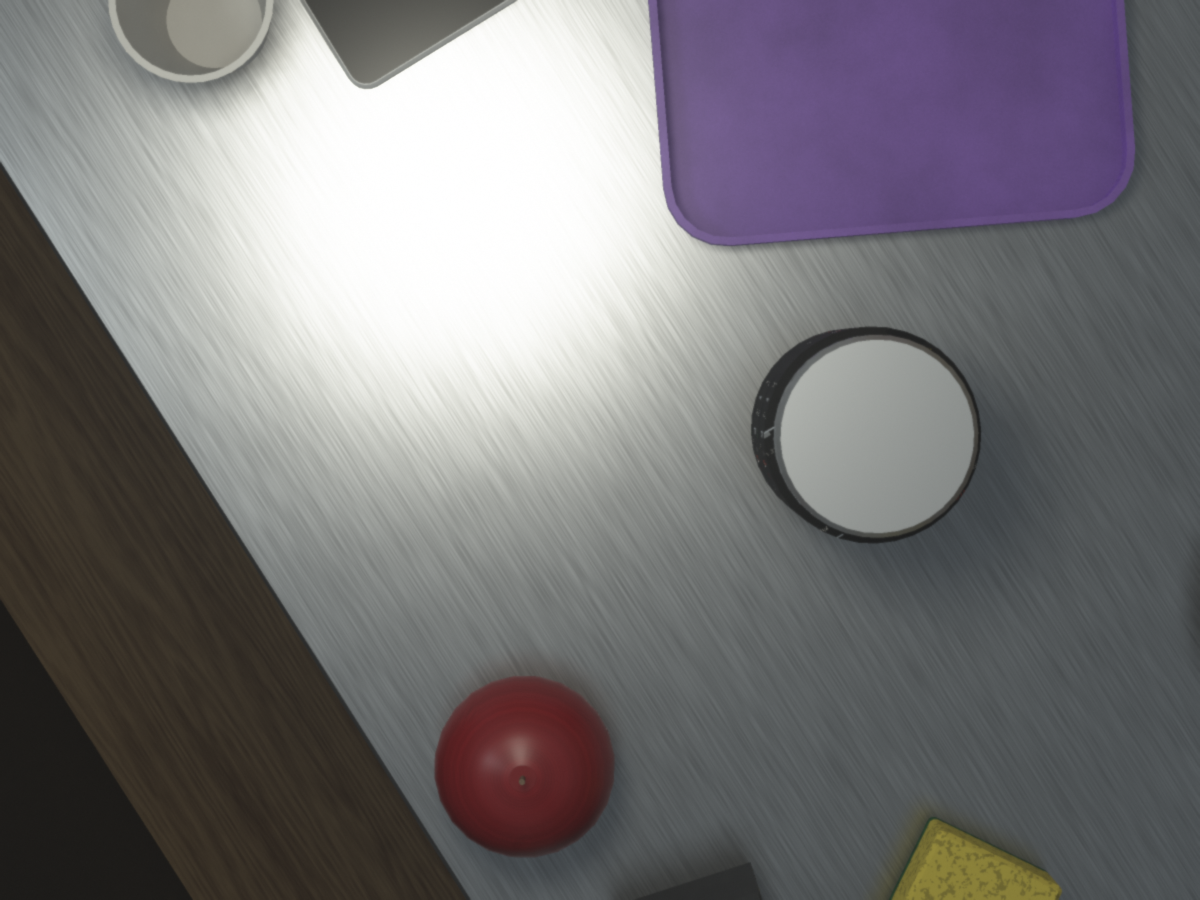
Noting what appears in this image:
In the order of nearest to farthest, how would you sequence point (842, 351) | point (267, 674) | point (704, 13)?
point (842, 351) < point (704, 13) < point (267, 674)

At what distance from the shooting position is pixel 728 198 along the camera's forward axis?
51.49 inches

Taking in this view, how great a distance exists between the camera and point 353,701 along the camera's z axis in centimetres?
131.8

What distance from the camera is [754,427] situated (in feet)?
4.201

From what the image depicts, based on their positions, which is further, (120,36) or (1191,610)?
(1191,610)

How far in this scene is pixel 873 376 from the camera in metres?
1.185

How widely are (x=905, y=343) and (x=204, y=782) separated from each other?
1.136m

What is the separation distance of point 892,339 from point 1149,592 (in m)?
0.213

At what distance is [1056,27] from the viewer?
1305mm

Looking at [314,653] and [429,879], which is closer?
[314,653]

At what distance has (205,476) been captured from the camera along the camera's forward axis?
4.313 ft

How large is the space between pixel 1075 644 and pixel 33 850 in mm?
822

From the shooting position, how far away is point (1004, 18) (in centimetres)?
130.5

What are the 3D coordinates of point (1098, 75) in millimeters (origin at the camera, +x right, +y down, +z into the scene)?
(222, -166, 1306)

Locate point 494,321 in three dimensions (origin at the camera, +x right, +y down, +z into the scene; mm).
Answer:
(-47, -57, 1312)

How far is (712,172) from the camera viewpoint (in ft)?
4.289

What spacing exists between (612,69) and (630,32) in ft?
0.060
